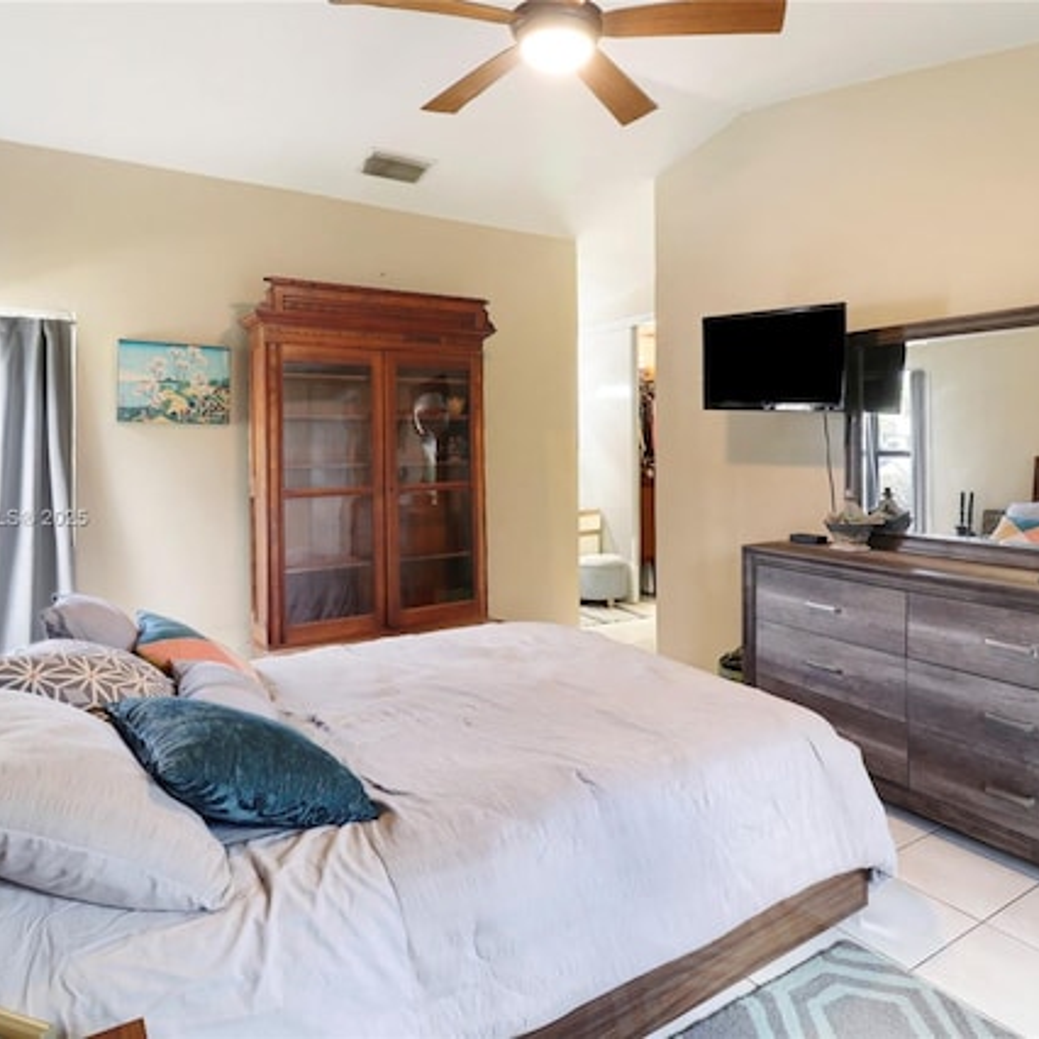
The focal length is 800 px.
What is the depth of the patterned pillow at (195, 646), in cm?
227.1
